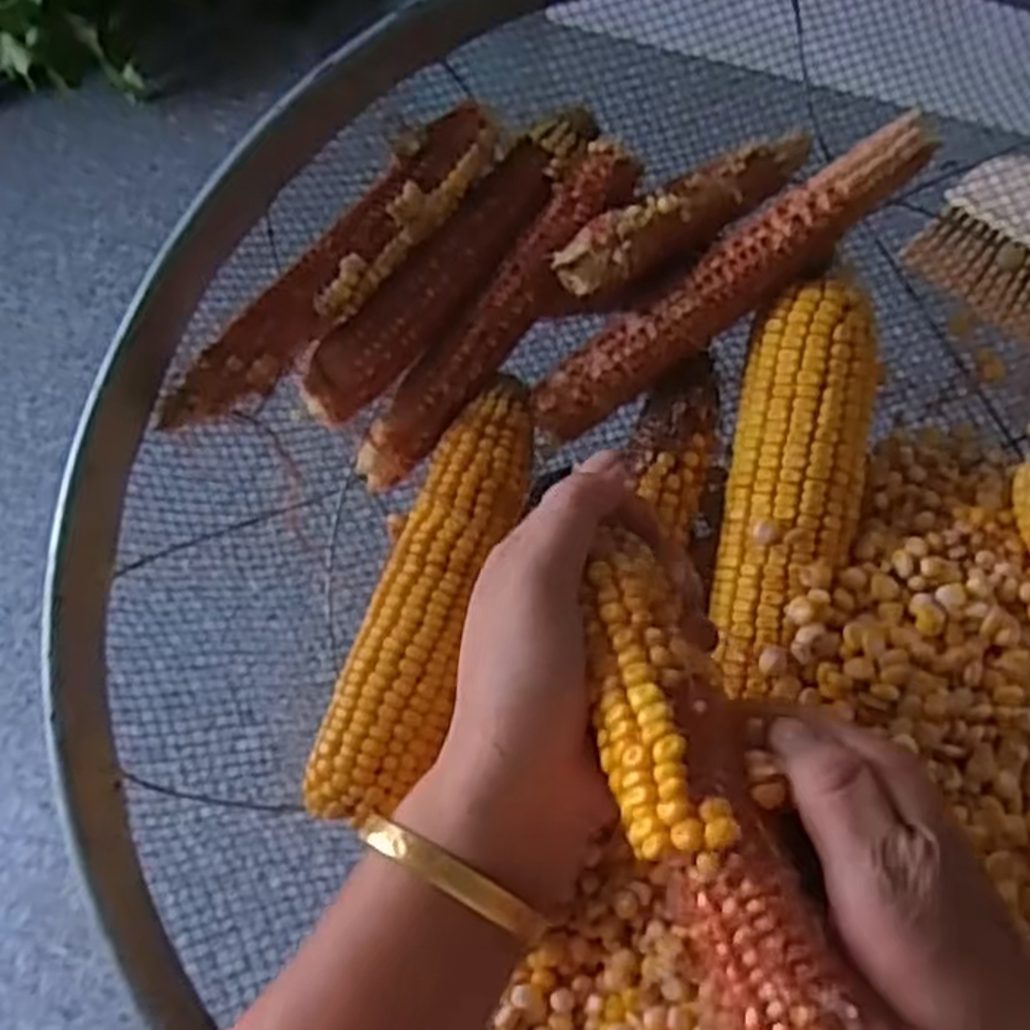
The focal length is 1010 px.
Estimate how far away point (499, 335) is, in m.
0.414
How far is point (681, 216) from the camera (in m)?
0.410
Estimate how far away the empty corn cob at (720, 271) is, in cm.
41.4
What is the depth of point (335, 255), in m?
0.395
